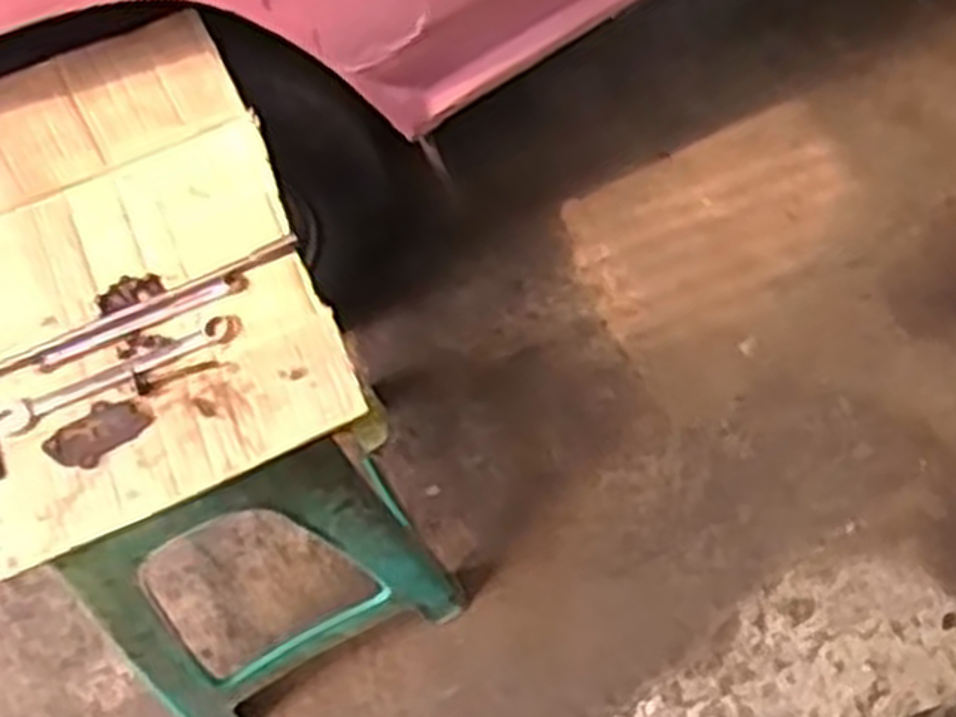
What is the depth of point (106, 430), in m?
0.935
